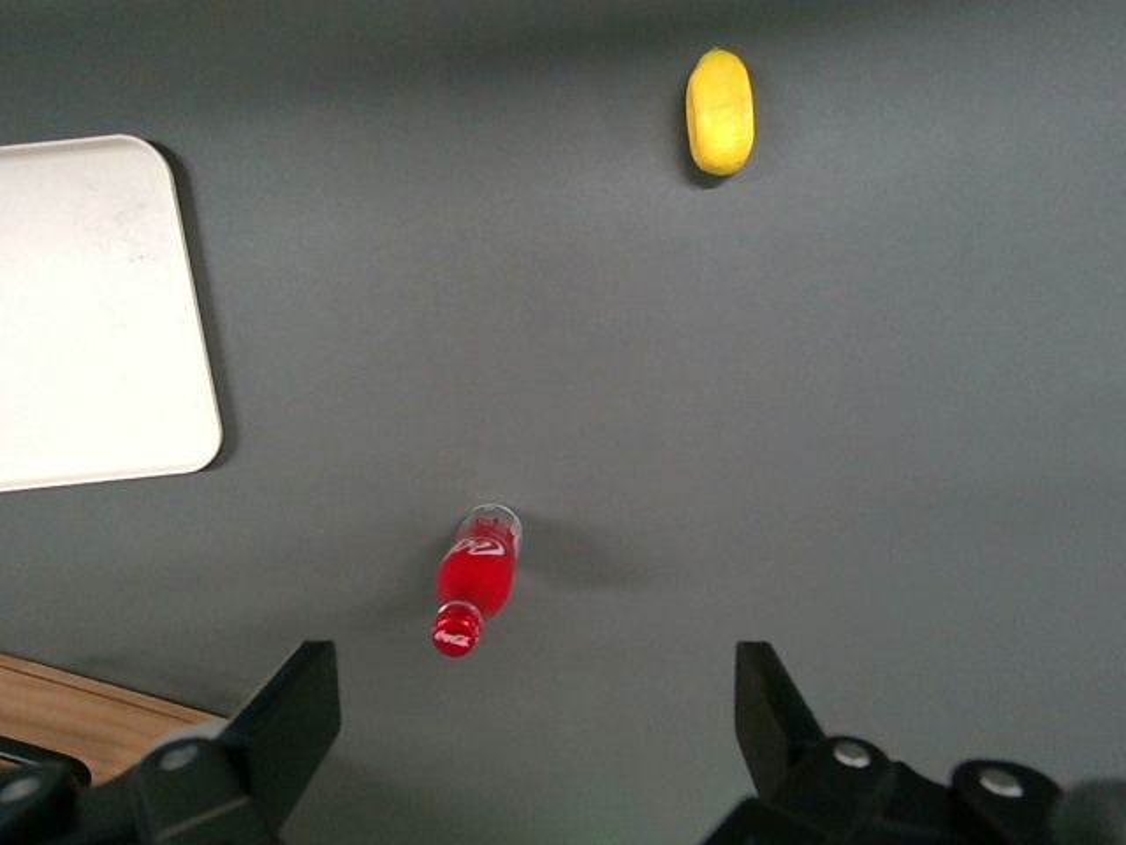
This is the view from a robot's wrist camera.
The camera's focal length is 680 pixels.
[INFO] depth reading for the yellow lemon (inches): 19.0
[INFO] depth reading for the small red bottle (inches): 17.8
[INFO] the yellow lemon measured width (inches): 1.8
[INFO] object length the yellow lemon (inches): 3.5
